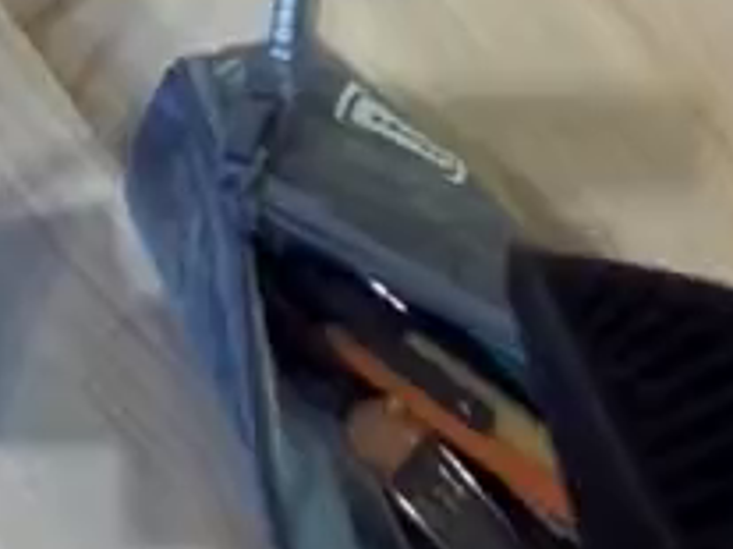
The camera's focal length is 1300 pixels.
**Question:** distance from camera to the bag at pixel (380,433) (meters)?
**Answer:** About 0.346 meters

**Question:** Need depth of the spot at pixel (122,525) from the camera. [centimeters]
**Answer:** About 38.4 centimeters

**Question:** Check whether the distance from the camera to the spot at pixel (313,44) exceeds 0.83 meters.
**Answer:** No

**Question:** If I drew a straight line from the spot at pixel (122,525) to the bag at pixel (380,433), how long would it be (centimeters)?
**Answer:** About 9.1 centimeters

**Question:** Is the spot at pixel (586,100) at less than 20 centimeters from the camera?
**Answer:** No

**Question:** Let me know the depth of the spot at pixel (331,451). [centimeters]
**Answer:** About 33.5 centimeters

